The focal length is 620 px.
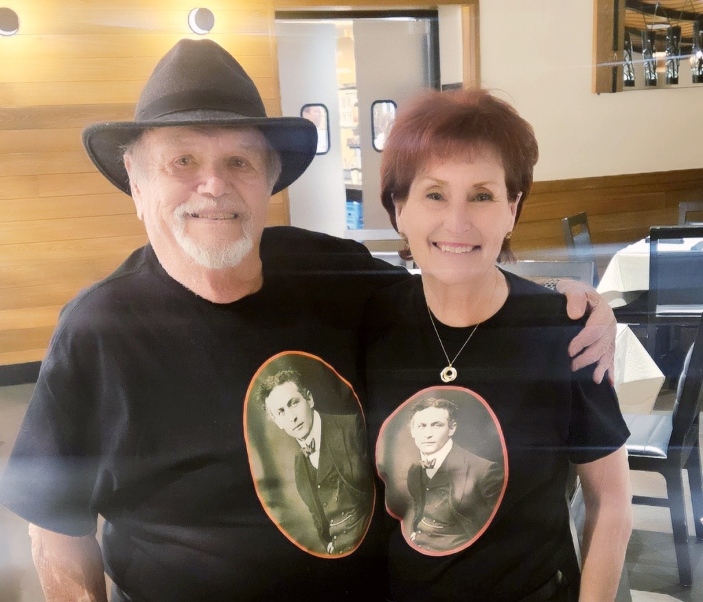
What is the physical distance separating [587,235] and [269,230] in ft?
1.96

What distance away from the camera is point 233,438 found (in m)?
0.79

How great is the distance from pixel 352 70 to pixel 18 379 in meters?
0.69

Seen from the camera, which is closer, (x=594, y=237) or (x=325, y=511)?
(x=325, y=511)

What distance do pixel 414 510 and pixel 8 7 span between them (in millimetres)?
892

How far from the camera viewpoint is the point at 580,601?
838 mm

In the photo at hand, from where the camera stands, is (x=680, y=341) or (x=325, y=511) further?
(x=680, y=341)

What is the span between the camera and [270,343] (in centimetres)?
81

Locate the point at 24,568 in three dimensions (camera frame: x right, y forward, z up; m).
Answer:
(-0.71, 1.34, -0.58)

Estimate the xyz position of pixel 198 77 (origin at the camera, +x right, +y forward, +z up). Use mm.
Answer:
(-189, 766, 276)

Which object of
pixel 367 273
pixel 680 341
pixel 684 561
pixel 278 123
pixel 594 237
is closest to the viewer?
pixel 278 123

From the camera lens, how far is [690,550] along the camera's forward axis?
1691 millimetres

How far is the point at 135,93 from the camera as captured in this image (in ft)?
2.95

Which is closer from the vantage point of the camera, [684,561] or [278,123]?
[278,123]

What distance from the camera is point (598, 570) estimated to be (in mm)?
829

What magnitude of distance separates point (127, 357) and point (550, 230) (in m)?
0.68

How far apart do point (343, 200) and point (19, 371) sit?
564 mm

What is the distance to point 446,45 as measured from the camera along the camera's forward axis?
963mm

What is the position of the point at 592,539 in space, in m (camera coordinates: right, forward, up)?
(0.32, 0.83, -0.32)

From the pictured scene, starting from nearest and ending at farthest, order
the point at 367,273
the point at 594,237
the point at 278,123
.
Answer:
1. the point at 278,123
2. the point at 367,273
3. the point at 594,237

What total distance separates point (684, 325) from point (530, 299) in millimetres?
1581

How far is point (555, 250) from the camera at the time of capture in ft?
3.38

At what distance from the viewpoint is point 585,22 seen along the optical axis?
1019 mm
